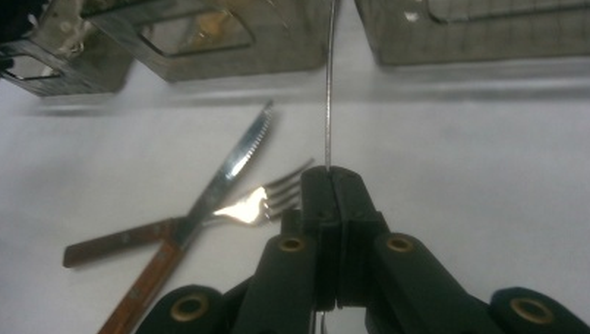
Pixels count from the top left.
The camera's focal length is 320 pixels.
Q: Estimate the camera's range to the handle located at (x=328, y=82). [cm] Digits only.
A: 20
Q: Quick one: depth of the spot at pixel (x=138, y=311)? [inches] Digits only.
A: 7
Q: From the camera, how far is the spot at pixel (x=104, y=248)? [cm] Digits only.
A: 22
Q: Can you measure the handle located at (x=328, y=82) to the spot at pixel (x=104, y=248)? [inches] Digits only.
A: 7
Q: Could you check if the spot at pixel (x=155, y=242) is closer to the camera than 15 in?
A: Yes
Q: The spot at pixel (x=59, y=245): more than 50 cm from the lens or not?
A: No
